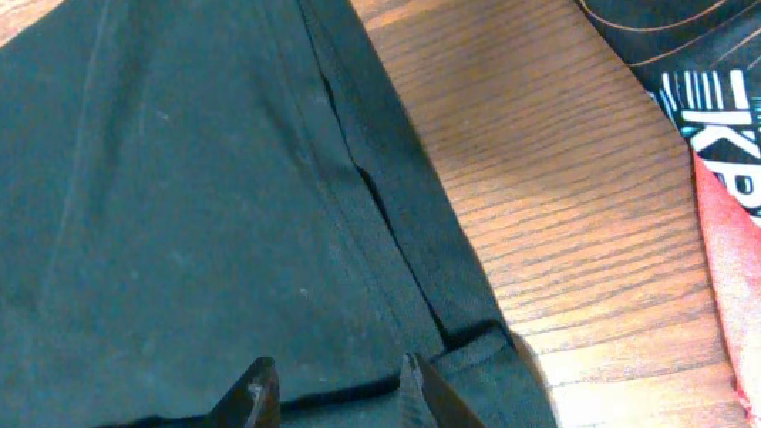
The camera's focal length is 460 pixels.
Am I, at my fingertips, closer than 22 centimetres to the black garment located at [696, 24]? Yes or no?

yes

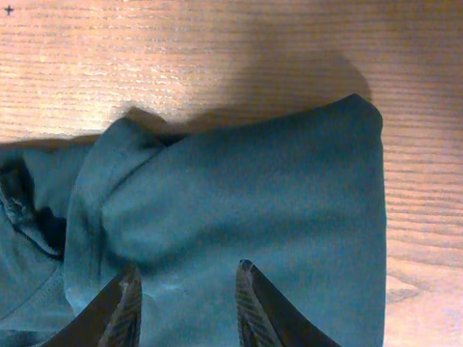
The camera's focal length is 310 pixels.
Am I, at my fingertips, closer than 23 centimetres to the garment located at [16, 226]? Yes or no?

yes

